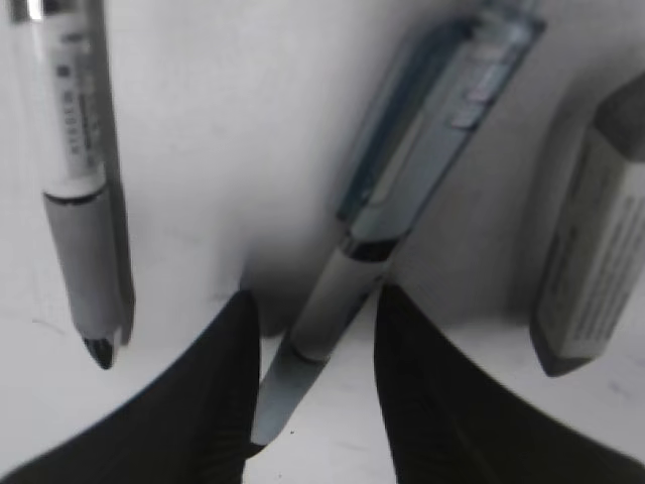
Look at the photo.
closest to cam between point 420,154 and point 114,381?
Point 420,154 is the nearer one.
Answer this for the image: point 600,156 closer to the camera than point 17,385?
yes
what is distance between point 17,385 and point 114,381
0.028 metres or so.
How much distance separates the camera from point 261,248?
The camera is 0.106 metres from point 261,248.
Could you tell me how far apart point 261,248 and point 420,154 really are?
I'd say 0.040 metres.
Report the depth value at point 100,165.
About 0.095 metres.
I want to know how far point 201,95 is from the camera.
Maybe 0.087 metres.
